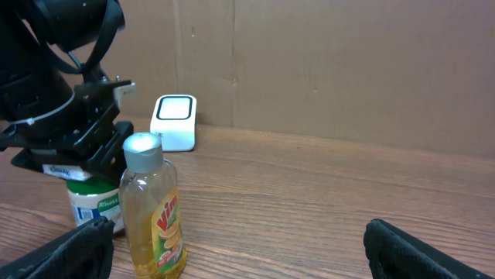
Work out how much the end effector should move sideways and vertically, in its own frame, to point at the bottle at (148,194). 8.3 centimetres left, 6.2 centimetres down
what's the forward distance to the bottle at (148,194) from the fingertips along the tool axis 10.3 centimetres
